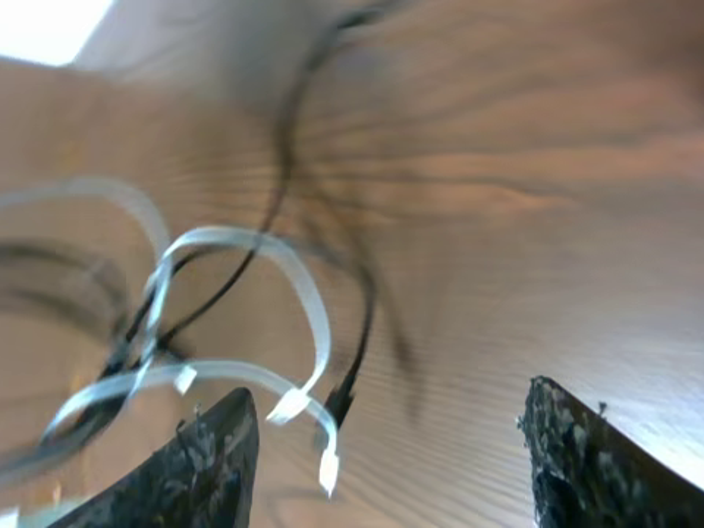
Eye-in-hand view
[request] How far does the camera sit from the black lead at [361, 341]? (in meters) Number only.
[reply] 0.297
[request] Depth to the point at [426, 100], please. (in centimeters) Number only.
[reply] 25.1
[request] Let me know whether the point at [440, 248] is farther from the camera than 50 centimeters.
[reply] no
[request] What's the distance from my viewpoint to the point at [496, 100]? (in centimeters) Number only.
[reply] 21.8
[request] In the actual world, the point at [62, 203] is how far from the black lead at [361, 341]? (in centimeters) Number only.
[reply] 83.0
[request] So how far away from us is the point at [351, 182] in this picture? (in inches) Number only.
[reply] 11.8
